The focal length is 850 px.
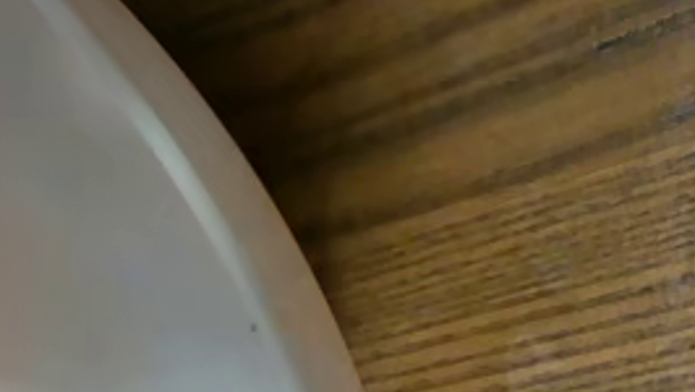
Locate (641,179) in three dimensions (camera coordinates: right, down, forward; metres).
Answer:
(0.037, -0.002, 0.106)

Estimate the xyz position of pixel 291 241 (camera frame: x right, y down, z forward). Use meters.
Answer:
(-0.008, 0.007, 0.120)

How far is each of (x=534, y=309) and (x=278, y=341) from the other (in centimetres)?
3.5

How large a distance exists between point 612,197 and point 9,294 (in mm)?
85

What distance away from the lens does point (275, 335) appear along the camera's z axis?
4.50 inches

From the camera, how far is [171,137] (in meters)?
0.112

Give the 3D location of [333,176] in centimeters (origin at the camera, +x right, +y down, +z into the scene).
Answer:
(-0.2, -0.2, 11.8)

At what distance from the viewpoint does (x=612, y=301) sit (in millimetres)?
111

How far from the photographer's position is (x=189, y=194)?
0.113 metres

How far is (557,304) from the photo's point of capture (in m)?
0.113

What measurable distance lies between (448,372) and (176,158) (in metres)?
0.048

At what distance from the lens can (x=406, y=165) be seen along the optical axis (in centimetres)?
11.5

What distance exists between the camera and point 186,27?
4.69 inches

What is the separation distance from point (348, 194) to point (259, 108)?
17 mm

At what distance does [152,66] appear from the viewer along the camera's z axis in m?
0.117

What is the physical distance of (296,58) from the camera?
0.116 metres

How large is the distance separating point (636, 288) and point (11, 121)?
0.282ft
